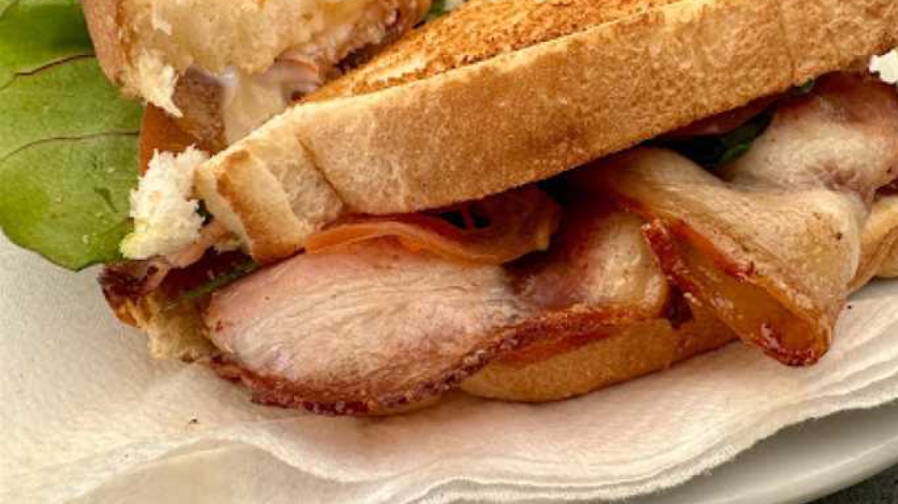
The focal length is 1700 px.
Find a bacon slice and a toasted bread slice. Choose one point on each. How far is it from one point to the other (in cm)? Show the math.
Bacon slice: at (424, 315), depth ≈ 23.8 cm
Toasted bread slice: at (617, 49), depth ≈ 23.9 cm
Difference across the image ≈ 4.6 cm
Depth difference = 23.9 − 23.8 = 0.1 cm
Total distance = √(difference across the image² + depth difference²) = √(4.6² + 0.1²) = 4.6 cm
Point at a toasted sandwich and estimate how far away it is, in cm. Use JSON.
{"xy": [608, 160], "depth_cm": 25.3}
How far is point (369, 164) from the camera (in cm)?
23.7
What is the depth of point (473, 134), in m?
0.236
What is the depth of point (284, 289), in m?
0.239
